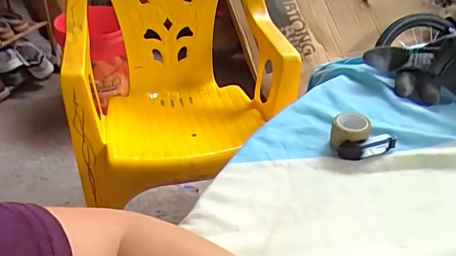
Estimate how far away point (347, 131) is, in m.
0.40
